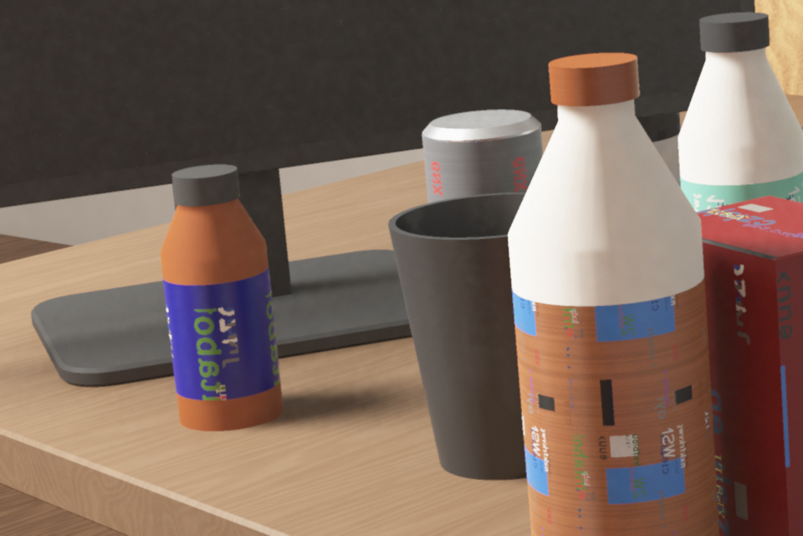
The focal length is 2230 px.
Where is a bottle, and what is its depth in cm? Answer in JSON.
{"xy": [611, 323], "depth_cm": 74.5}
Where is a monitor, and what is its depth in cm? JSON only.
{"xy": [275, 110], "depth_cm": 119.3}
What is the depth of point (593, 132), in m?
0.75
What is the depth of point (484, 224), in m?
0.97
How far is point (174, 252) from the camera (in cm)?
101.6
